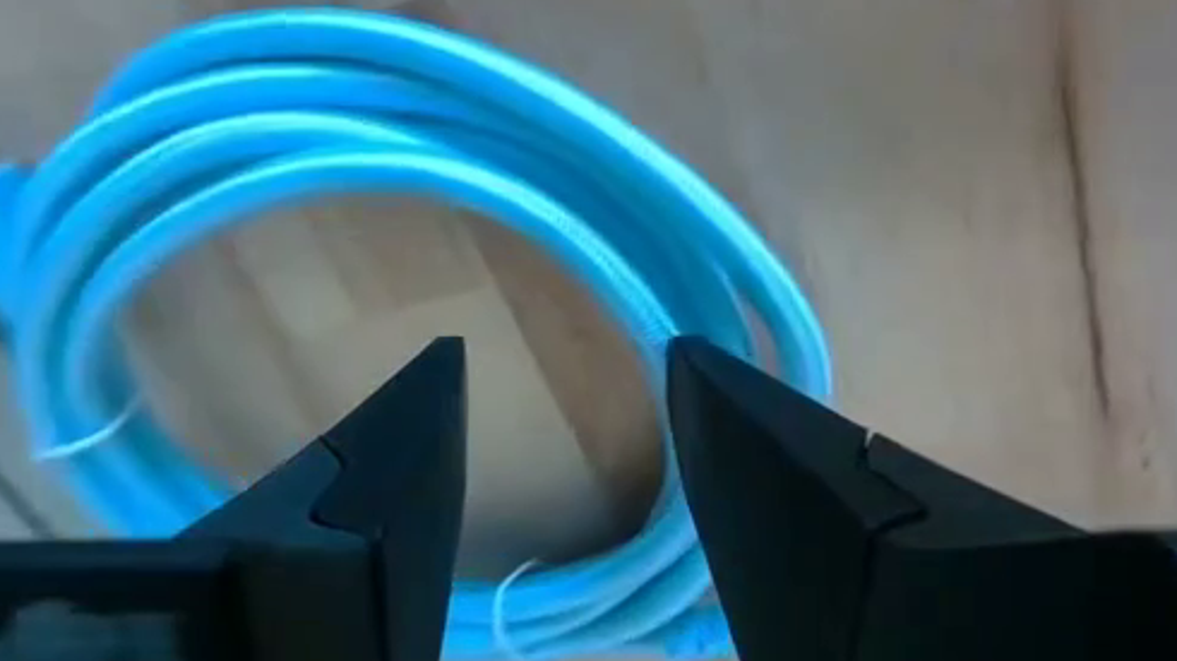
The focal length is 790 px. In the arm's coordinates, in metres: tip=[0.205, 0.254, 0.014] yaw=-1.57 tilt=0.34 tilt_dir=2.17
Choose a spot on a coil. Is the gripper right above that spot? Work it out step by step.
Coil: at (351, 49)
Spot straight below the gripper: (607, 317)
Error right in the picture ≈ -0.041 m
Error up in the picture ≈ 0.037 m
Picture right, in the arm's axes = (cos(yaw), sin(yaw)) = (cos(-1.57), sin(-1.57)) = (0.001, -1.000)
Picture up, in the arm's axes = (-sin(yaw), cos(yaw)) = (1.000, 0.001)
Move = error right × picture right + error up × picture up = -0.041 × (0.001, -1.000) + 0.037 × (1.000, 0.001) = (0.037, 0.041) m
New position = tip + move = (0.205, 0.254) + (0.037, 0.041) = (0.242, 0.295) m
Length of the move = √(0.037² + 0.041²) = 0.055 m
Lined up (within 0.02 m)? 0.055 ≥ 0.02, so no
